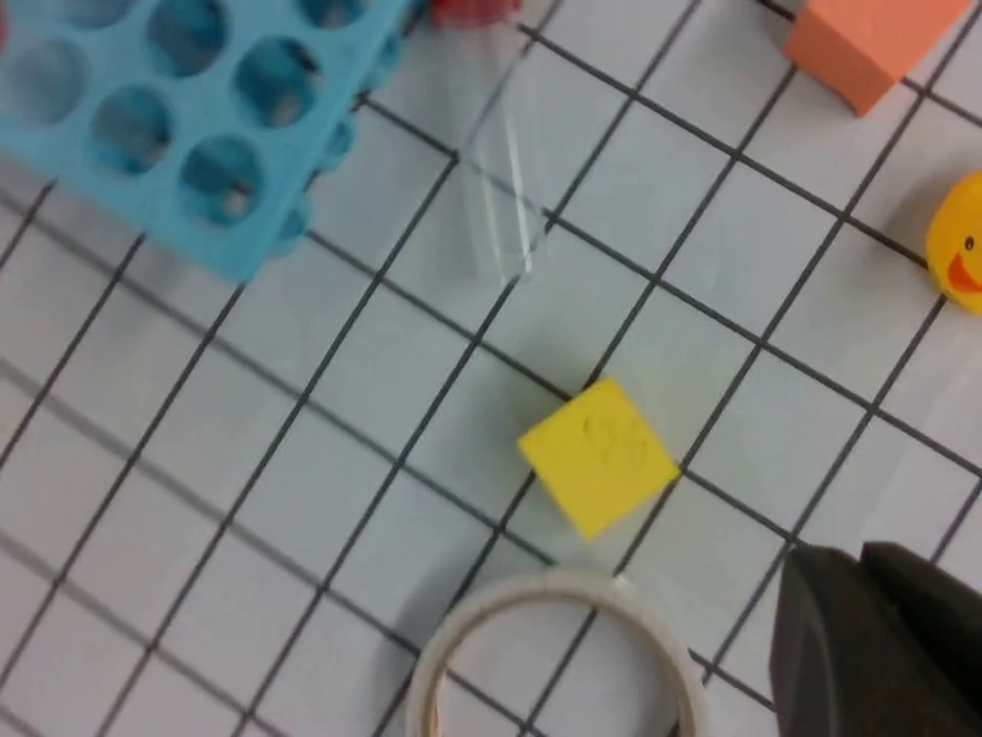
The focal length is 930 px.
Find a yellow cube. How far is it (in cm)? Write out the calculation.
Location: (594, 453)
Edges: (563, 408), (634, 508)
Span in the image = sqrt((634 - 563)**2 + (508 - 408)**2) = 123 px
Actual span ~ 3.7 cm
Depth = focal length * actual span / span in the image = 930 * 3.7 / 123 = 28.0 cm
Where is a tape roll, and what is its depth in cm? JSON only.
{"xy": [616, 598], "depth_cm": 29.3}
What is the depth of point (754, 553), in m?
0.308
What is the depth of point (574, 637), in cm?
31.2
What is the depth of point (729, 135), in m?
0.327
